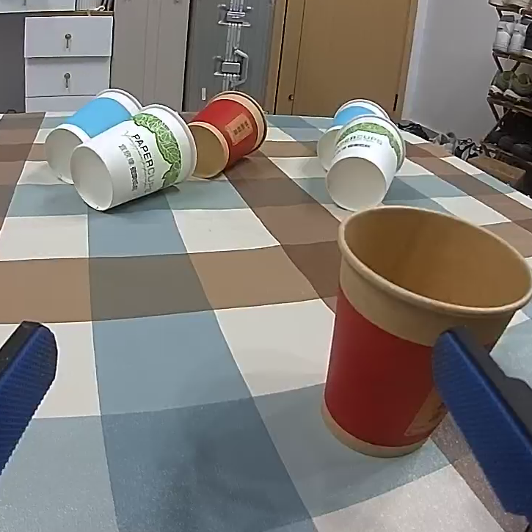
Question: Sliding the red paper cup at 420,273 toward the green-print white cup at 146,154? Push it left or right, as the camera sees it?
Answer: left

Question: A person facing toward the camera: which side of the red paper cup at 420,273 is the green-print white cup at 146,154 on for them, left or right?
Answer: right

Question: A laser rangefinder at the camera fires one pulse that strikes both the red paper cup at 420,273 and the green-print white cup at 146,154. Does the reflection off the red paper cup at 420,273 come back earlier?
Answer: yes

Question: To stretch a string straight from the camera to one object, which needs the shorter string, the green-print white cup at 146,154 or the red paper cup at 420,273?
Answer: the red paper cup

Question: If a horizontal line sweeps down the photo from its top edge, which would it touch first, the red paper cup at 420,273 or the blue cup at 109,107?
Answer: the blue cup

